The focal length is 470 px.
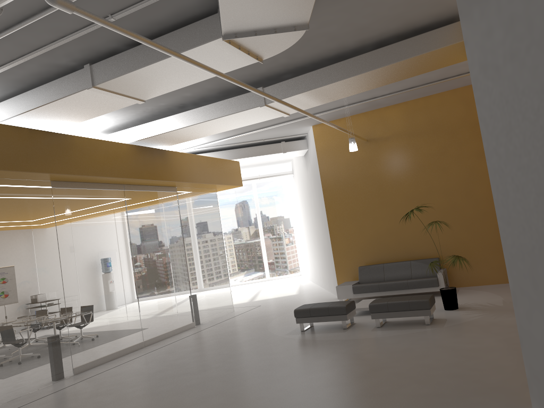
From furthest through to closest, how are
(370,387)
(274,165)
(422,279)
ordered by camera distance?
(274,165) → (422,279) → (370,387)

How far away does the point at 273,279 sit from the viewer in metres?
19.9

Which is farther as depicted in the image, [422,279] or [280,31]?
[422,279]

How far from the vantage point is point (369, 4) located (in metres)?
6.00

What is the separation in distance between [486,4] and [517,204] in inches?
64.2

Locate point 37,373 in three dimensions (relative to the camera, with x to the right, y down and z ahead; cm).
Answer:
(-360, 261, 724)

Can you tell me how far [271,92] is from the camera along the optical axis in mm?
7989

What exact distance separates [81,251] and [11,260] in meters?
1.32

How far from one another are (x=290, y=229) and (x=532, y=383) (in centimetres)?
1631

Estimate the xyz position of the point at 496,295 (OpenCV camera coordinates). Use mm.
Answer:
(4383, 1779, 9199)

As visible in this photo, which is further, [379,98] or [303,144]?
[303,144]

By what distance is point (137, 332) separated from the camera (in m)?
9.24

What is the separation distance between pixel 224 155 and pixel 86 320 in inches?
253

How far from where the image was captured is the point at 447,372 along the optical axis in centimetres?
520

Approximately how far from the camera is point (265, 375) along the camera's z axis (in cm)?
612

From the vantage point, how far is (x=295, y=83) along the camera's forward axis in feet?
25.6

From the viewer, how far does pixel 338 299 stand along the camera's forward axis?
11.0 m

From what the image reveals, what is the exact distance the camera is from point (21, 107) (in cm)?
693

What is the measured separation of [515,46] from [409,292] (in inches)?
296

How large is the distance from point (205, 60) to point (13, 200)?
3.90m

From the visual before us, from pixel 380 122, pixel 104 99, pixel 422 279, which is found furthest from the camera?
pixel 380 122

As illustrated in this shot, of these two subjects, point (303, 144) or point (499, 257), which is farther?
point (303, 144)

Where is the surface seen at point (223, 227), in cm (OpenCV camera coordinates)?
(-207, 100, 2002)
